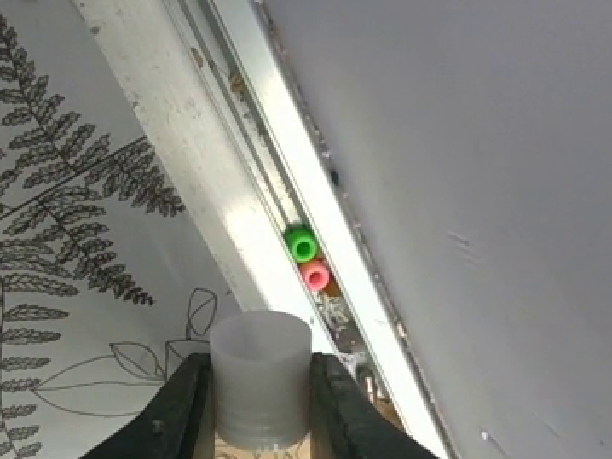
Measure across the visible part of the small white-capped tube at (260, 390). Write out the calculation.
True size ≈ 2.6 cm
Opposite edges: (260, 311), (260, 449)
Size in pixels = 449 - 311 = 138 px
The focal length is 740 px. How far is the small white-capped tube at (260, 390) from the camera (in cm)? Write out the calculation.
Distance = focal length * true size / size in pixels = 740 * 2.6 / 138 = 13.9 cm
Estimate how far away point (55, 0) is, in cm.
11.9
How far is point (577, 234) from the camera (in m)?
0.11
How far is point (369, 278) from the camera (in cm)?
21.4
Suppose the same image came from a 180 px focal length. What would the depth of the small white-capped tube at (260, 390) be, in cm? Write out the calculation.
Distance = focal length * true size / size in pixels = 180 * 2.6 / 138 = 3.4 cm
